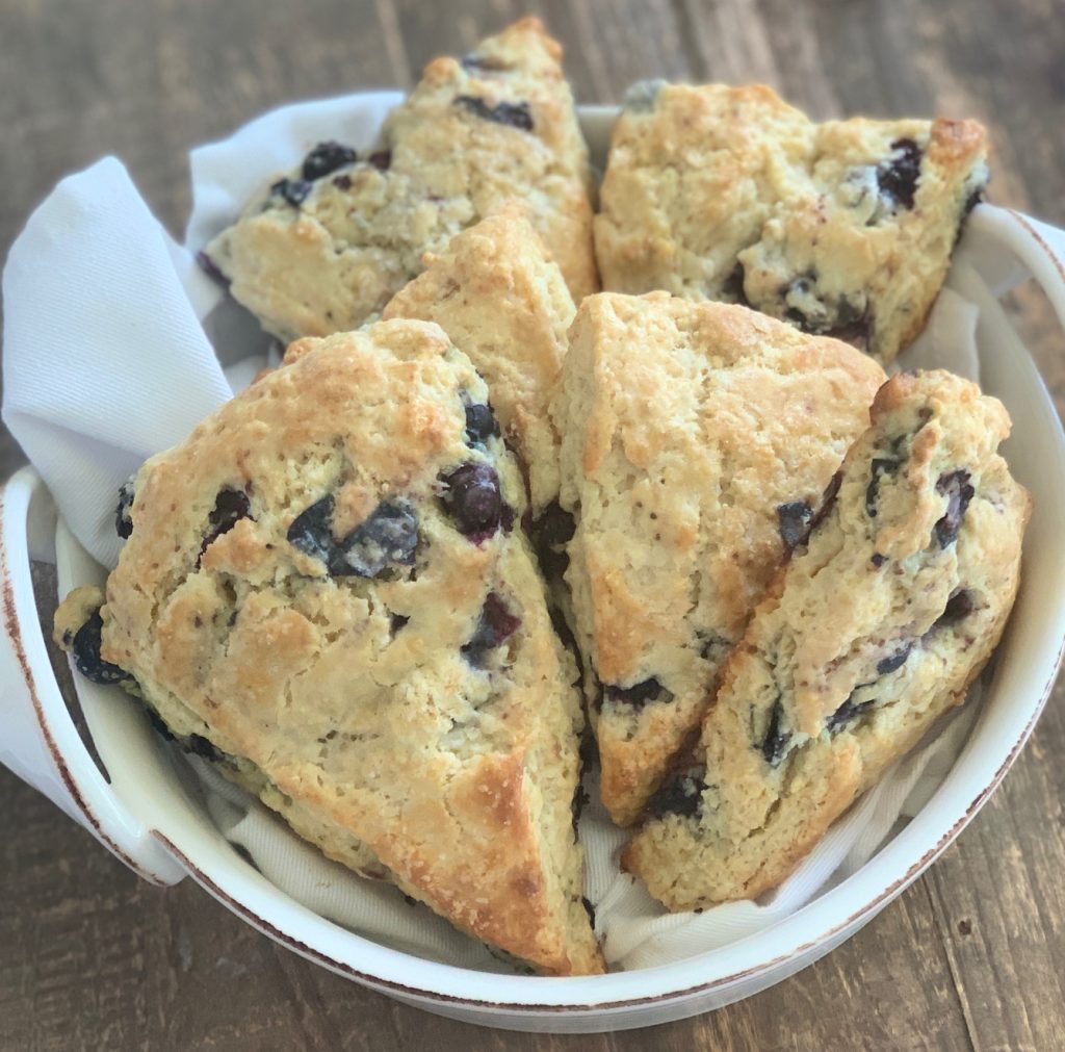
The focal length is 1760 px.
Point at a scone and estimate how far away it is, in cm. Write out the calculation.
Pixel: (365, 630)
Opposite edges: (237, 395), (546, 971)
Size in pixels = sqrt((546 - 237)**2 + (971 - 395)**2) = 654 px
True size ~ 10.2 cm
Distance from the camera = focal length * true size / size in pixels = 1760 * 10.2 / 654 = 27.4 cm
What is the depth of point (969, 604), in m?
0.278
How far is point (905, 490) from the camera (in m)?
0.260
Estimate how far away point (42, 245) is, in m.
0.326
